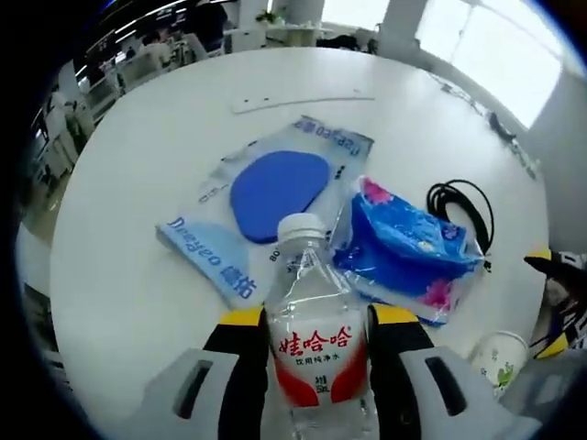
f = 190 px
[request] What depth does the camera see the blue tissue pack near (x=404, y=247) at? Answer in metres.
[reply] 0.138 metres
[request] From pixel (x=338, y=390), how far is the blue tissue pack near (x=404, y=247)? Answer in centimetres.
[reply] 11.1 centimetres
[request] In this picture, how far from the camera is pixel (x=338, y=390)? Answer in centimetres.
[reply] 7.0 centimetres
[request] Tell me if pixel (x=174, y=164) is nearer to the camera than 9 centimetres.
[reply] no
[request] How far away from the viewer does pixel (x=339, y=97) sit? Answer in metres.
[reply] 0.306 metres
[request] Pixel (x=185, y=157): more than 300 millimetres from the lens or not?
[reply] no
